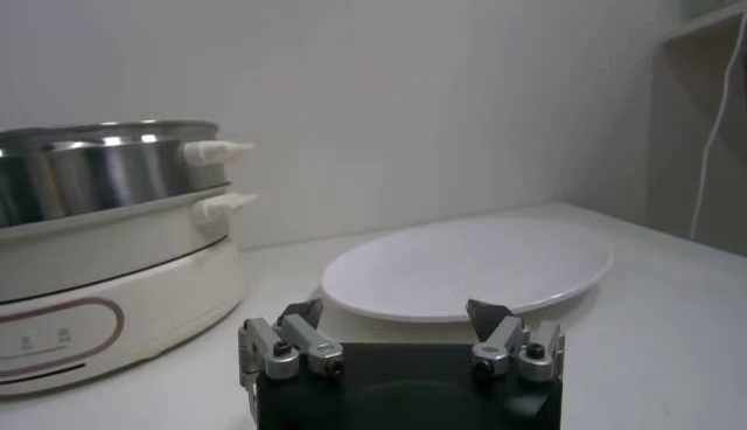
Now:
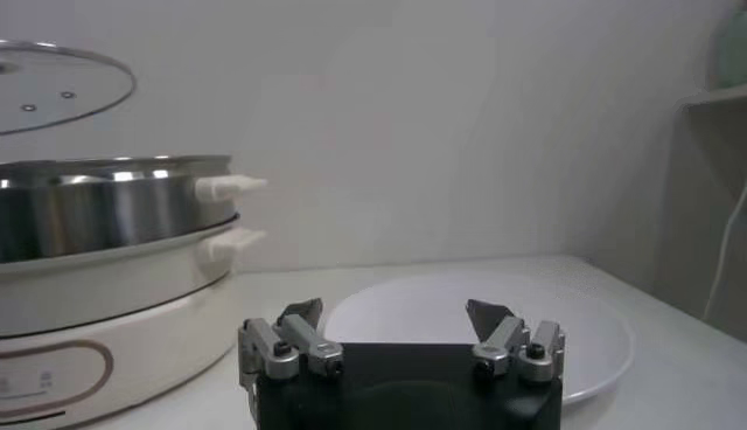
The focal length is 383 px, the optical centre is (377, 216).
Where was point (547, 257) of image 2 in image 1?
[538, 205]
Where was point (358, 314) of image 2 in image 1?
[355, 265]
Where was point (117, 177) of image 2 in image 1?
[107, 141]
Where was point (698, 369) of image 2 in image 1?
[677, 273]
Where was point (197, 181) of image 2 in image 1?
[185, 145]
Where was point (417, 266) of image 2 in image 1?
[412, 226]
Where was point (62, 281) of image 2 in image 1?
[66, 242]
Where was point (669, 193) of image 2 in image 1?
[652, 130]
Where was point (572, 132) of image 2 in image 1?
[551, 79]
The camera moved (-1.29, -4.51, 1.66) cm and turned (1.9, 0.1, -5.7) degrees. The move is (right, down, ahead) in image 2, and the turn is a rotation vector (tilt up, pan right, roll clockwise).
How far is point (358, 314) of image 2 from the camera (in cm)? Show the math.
Match in image 1: (355, 265)
Lens distortion: small
Without the rotation = (355, 265) rotated by (-1.9, -0.1, 5.7) degrees = (349, 275)
Disparity in y = 275 - 314 = -39 px
Pixels from centre = 275 - 216 = 59 px
Depth = (focal length · move down - pixels from centre · move ahead) / disparity = (383 · (-4.51) - 59 · 1.66) / (-39) = (-1727.33 - 97.94) / (-39) = -1825.27 / (-39) = 46.8 cm
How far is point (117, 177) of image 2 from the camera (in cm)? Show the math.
Match in image 1: (107, 141)
Lens distortion: small
Without the rotation = (107, 141) rotated by (-1.9, -0.1, 5.7) degrees = (116, 128)
Disparity in y = 128 - 177 = -49 px
Pixels from centre = 128 - 216 = -88 px
Depth = (focal length · move down - pixels from centre · move ahead) / disparity = (383 · (-4.51) - (-88) · 1.66) / (-49) = (-1727.33 - (-146.08)) / (-49) = -1581.25 / (-49) = 32.3 cm
